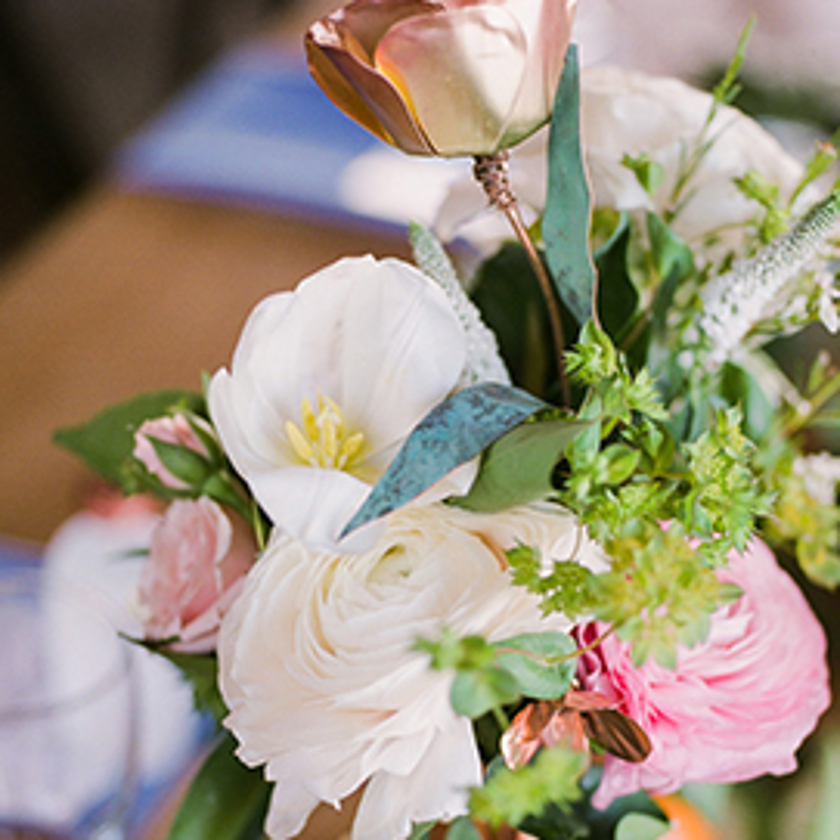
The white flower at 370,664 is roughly 10.3 centimeters across.
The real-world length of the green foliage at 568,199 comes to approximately 7.4 centimeters.
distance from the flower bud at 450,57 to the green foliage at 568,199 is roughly 7.1 centimeters
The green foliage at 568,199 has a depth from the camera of 65.2 centimeters.
